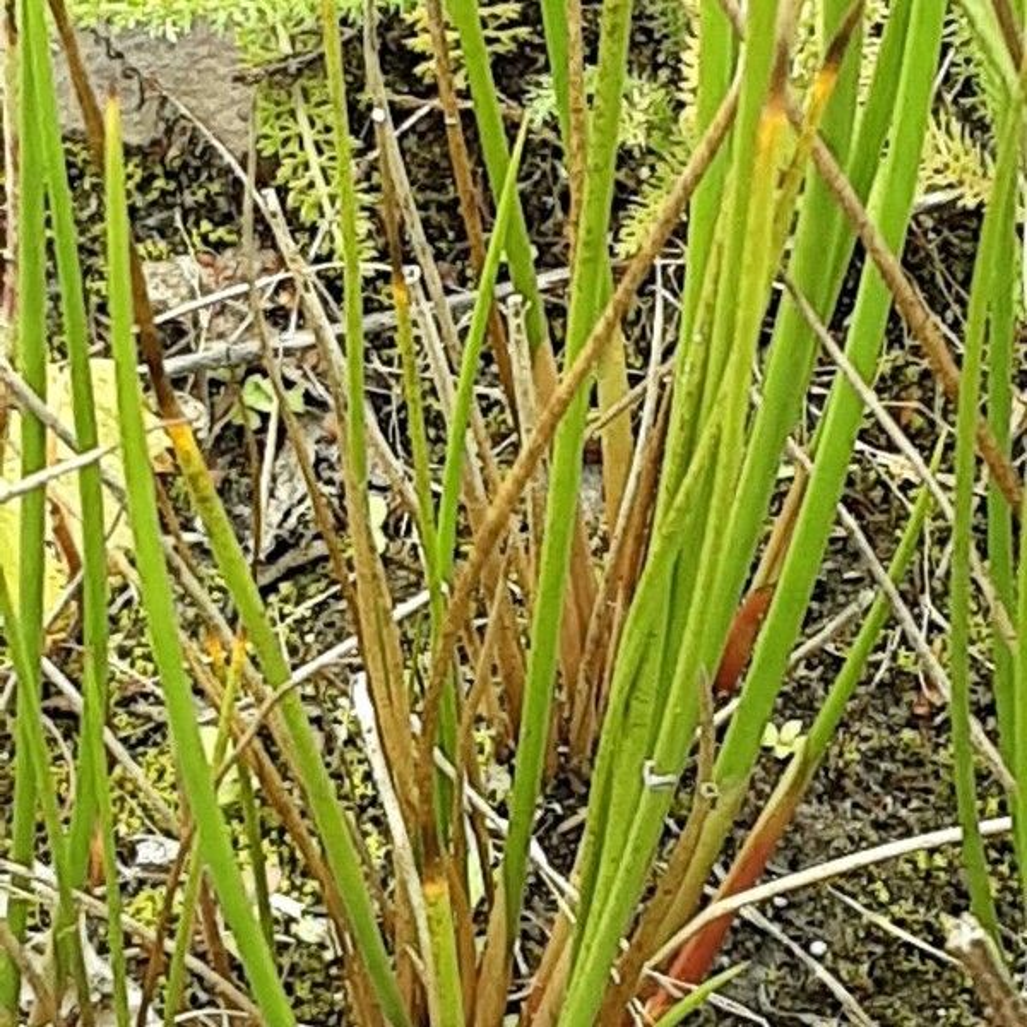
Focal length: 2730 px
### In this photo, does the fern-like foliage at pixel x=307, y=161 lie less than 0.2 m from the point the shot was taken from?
No.

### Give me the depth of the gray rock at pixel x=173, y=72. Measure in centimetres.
Approximately 31.1 cm.

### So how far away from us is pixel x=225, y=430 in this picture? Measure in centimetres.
The camera is 29.2 cm from pixel x=225, y=430.

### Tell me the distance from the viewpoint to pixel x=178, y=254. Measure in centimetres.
30.4 cm or so.

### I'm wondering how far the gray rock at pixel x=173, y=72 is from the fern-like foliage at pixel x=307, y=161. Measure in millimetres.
Roughly 23 mm.

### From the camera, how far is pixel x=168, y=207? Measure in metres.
I'd say 0.307 m.

